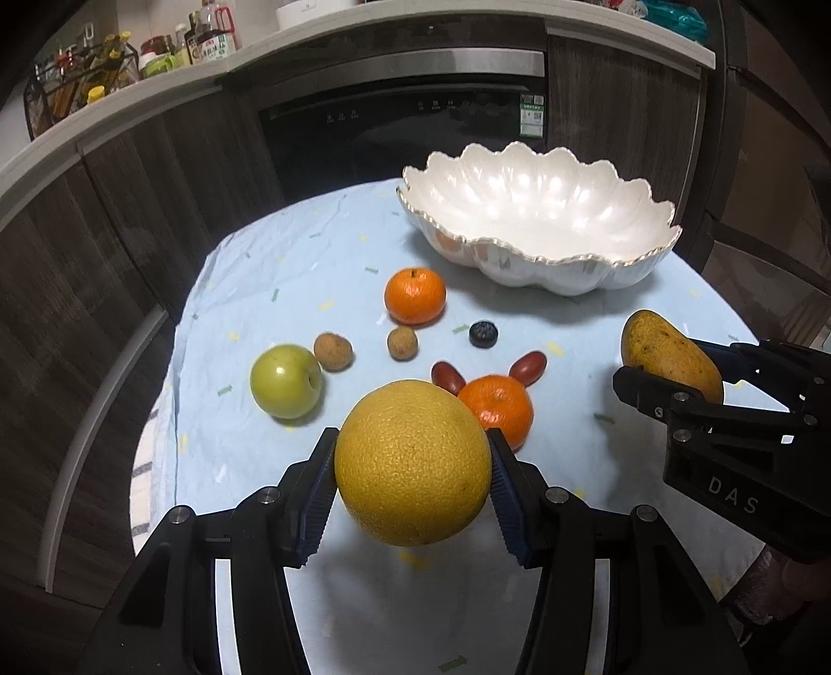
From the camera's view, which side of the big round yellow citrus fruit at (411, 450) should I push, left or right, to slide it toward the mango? Left
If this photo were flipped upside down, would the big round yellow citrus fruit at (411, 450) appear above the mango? Yes
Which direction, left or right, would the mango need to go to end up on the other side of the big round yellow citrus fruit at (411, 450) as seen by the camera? Left
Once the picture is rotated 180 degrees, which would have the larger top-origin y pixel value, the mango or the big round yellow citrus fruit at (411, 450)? The mango
